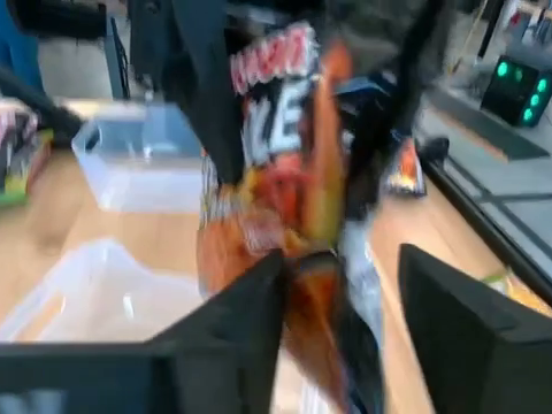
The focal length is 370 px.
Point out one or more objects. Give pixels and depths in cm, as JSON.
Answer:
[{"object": "packet", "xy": [290, 207], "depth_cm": 10.8}]

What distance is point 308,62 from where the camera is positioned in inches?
4.24

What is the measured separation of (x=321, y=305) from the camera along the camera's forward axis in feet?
0.333

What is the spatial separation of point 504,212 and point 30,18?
228.2 cm

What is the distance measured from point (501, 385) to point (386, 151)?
0.065m

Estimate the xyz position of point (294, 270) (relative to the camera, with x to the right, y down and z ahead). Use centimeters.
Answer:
(0.6, 1.8, 10.4)

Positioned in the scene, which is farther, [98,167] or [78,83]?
[78,83]

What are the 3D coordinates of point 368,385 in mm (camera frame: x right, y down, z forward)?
(26, 51, 104)

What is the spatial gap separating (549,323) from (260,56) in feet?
0.347

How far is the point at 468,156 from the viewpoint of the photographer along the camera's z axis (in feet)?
8.127

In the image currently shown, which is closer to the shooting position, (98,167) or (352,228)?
(352,228)

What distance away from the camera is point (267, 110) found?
0.383ft

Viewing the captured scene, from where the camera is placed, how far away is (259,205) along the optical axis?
0.117 m

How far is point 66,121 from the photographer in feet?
1.812

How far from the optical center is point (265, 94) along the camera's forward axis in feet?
0.390

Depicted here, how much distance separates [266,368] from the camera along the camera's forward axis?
0.264 feet

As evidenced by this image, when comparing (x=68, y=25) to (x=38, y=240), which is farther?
(x=38, y=240)

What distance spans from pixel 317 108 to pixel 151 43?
0.085m
